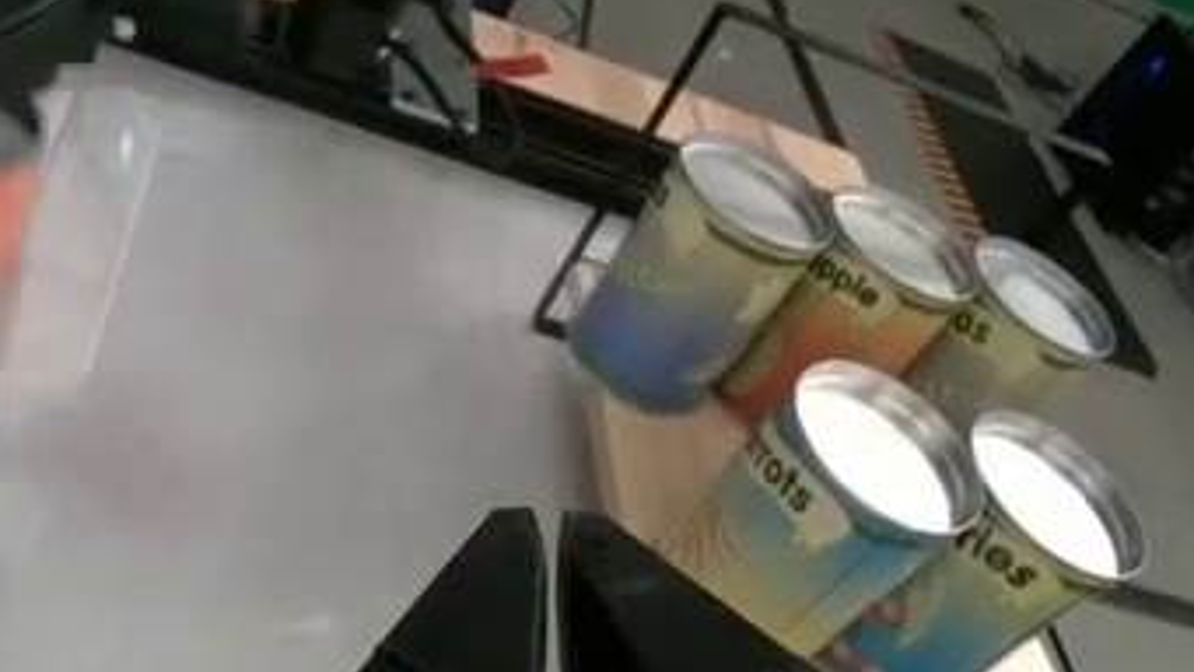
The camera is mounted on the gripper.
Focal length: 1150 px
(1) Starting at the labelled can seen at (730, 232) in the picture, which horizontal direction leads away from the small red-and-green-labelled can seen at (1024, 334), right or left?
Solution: left
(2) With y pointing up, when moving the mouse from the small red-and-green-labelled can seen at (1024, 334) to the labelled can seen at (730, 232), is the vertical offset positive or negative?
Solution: positive
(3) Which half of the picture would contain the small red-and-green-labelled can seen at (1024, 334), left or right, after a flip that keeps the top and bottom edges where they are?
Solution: left
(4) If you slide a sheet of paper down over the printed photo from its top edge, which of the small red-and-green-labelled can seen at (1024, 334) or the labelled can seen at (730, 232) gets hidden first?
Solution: the labelled can
